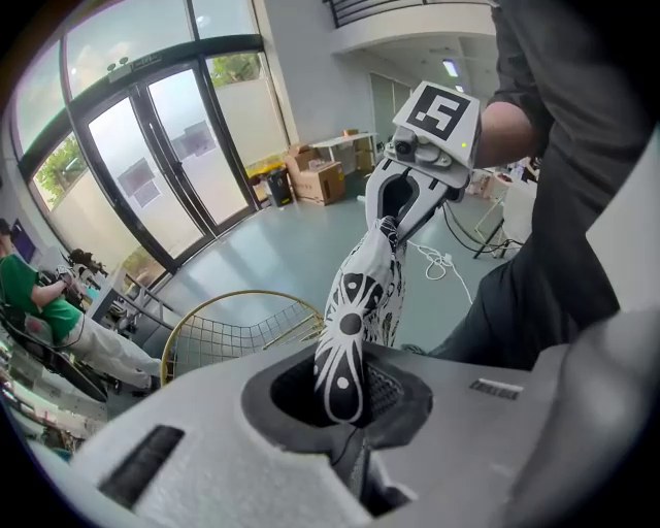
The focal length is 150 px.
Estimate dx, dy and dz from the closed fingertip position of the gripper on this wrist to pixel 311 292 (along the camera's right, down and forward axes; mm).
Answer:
(-153, 162, 1027)

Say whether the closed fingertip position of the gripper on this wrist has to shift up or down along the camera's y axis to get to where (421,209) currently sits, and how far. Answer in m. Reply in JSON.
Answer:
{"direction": "up", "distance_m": 0.111}

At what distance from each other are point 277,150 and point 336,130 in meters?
1.076

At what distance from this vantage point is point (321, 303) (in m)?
1.064

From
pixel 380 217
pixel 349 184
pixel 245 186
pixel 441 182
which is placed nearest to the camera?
pixel 441 182

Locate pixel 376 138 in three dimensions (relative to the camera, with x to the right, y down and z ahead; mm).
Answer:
(1101, -3033, 3124)

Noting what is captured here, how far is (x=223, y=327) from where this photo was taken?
1036 millimetres

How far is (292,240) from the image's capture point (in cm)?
158.2

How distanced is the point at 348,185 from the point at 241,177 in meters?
1.580

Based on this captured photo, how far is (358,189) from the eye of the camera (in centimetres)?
218.4

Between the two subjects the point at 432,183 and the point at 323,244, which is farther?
the point at 323,244

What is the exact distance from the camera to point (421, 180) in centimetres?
14.6

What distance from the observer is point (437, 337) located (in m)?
0.757

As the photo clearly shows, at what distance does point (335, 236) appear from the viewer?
1.514 meters

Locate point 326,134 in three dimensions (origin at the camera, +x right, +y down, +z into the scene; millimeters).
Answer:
(-84, -2098, 2118)

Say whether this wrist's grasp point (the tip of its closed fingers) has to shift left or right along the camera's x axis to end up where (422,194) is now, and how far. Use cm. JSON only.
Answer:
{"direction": "right", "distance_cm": 9.0}

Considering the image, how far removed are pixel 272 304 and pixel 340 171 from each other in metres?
1.785

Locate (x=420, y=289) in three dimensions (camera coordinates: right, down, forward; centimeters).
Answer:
(61.3, 18.0, 98.9)

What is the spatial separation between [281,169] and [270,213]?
635mm

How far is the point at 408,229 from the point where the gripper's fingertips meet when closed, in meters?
0.130

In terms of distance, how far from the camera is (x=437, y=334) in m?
0.768

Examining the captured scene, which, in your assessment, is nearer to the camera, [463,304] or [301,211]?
[463,304]

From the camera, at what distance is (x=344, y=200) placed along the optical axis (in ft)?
6.502

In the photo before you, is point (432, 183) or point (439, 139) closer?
point (439, 139)

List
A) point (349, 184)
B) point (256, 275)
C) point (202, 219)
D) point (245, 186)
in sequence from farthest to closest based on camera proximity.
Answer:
point (349, 184) > point (245, 186) > point (202, 219) > point (256, 275)

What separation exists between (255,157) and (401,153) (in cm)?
248.6

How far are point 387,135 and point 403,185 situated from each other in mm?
4841
